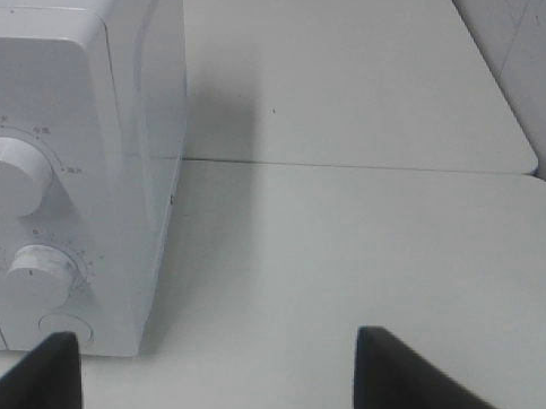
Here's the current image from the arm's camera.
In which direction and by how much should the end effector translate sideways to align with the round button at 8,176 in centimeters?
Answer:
Estimate: 9.3 cm to the left.
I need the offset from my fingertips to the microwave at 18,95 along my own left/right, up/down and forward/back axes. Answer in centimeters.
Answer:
8.4 cm to the left, 3.5 cm up and 15.8 cm forward to reach the microwave at 18,95.
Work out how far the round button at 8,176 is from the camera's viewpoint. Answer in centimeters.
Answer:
The camera is 26.6 cm from the round button at 8,176.
